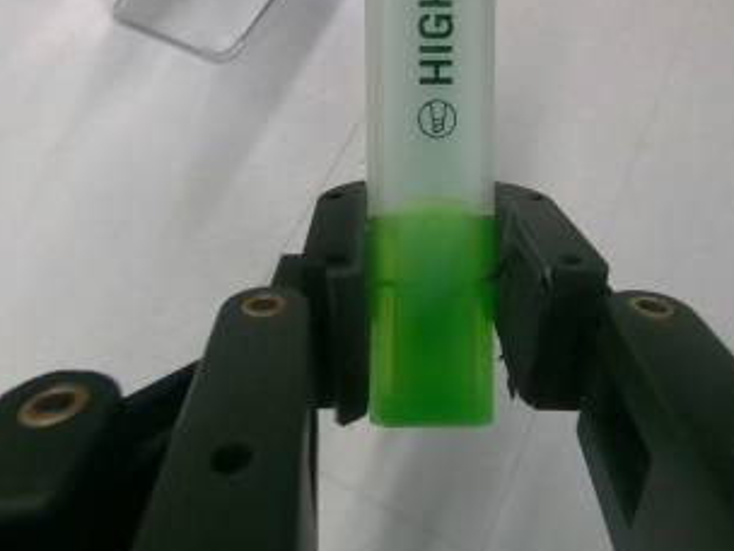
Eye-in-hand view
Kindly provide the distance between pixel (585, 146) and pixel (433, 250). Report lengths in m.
0.116 m
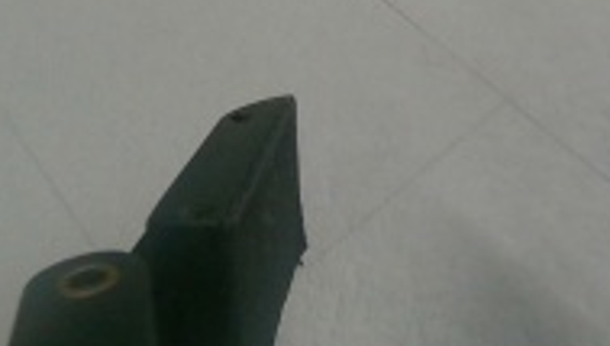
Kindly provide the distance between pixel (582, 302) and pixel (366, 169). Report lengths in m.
0.055 m
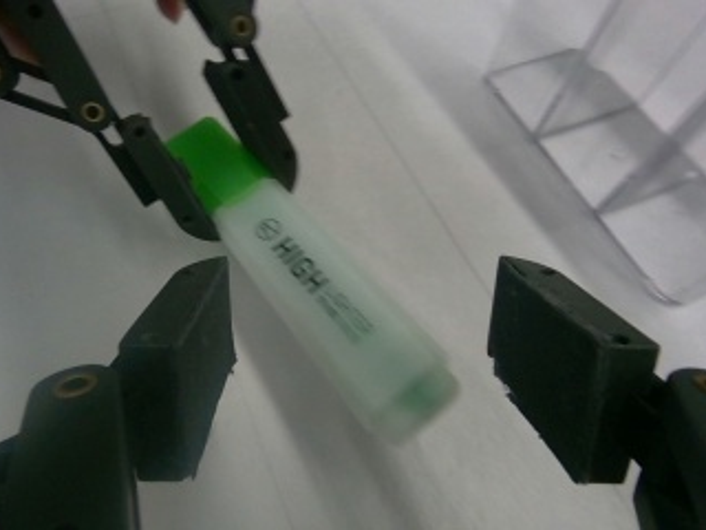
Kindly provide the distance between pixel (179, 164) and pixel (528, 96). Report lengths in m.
0.161 m
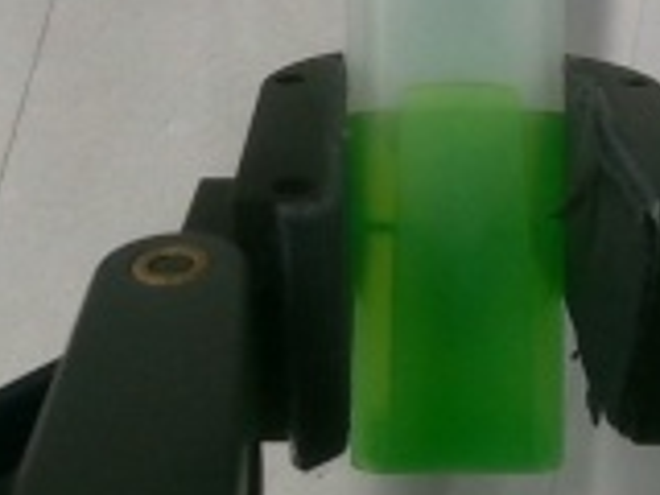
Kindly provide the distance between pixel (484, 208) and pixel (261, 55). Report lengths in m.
0.064 m
